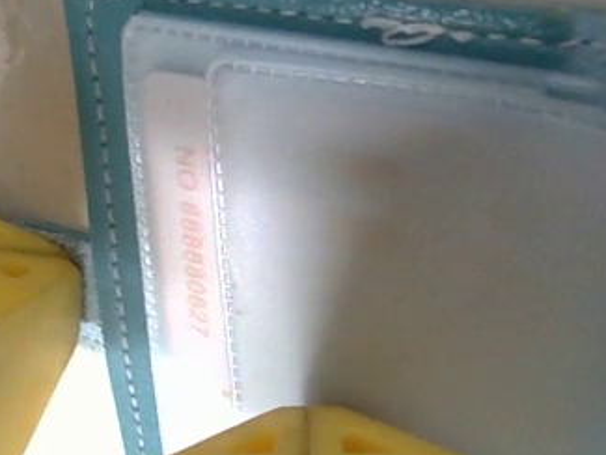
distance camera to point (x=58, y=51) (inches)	4
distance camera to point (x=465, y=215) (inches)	3
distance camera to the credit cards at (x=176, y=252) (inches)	4
